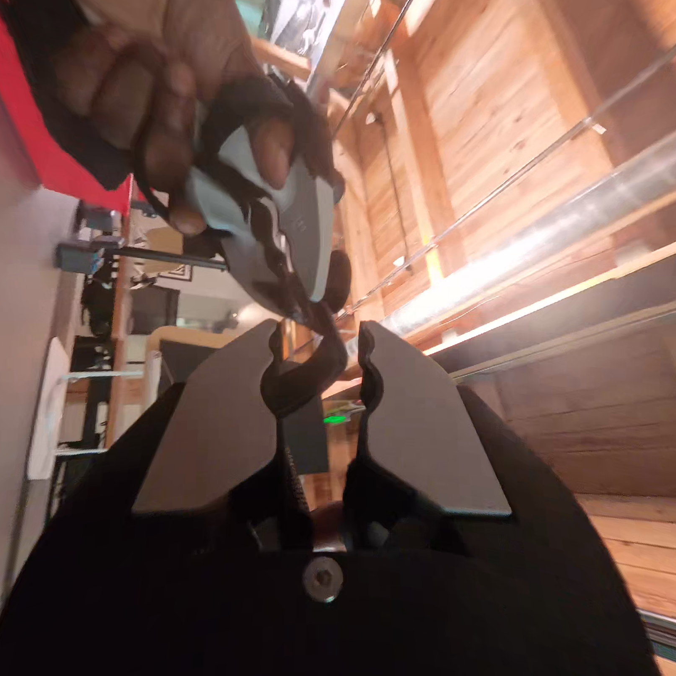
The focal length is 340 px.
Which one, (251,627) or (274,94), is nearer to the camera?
(251,627)

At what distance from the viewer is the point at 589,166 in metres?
2.070

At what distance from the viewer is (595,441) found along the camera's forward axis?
2255 millimetres

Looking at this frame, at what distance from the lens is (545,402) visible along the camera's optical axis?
2.536 metres

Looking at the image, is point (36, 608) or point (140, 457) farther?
point (140, 457)

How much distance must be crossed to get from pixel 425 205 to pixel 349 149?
2.358 metres

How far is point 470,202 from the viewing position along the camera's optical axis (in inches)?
128.31

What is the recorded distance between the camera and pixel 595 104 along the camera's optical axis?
7.390 feet

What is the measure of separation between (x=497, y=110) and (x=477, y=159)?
1.261ft

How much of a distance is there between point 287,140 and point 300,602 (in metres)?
0.163

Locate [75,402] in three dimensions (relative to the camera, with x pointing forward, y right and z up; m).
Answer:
(2.367, -1.922, -0.473)

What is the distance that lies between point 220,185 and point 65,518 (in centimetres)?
14.8

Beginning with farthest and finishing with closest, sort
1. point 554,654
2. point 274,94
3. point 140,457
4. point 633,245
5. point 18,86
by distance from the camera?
point 633,245
point 18,86
point 274,94
point 140,457
point 554,654

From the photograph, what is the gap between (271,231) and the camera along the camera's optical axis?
17.1 centimetres

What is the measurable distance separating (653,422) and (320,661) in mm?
2714

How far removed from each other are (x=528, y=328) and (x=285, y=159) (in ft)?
6.286

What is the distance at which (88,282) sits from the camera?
2387mm

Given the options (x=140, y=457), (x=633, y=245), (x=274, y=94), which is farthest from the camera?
(x=633, y=245)

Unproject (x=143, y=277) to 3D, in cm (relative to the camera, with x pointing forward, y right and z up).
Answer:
(227.0, -134.7, 41.5)

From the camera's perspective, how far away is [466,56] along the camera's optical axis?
3430 mm

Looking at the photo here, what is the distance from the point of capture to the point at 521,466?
2.89 inches

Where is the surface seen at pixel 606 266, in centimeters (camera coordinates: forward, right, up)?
(229.6, 172.3, 45.8)
